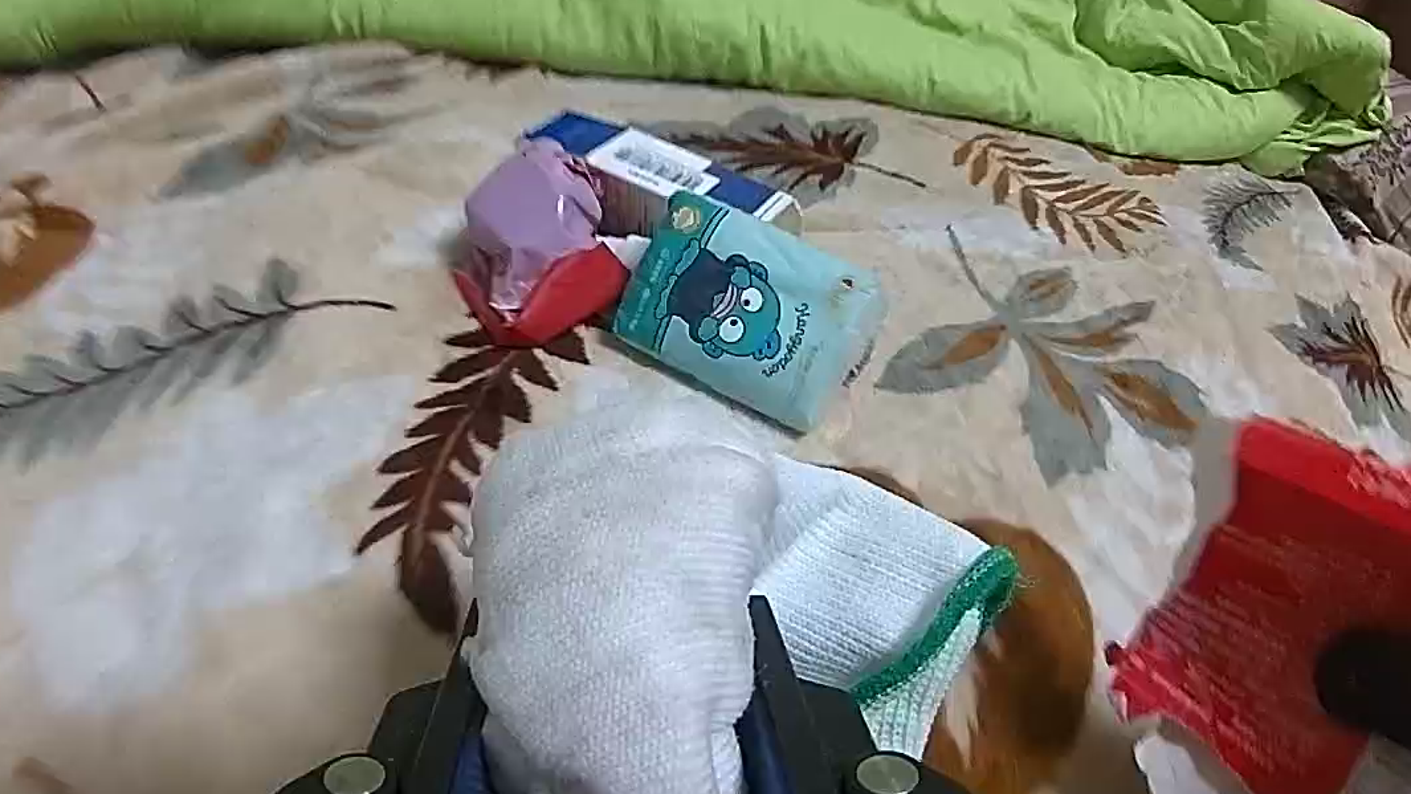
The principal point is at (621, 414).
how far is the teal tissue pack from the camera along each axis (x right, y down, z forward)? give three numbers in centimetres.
(3.2, -3.4, 25.1)
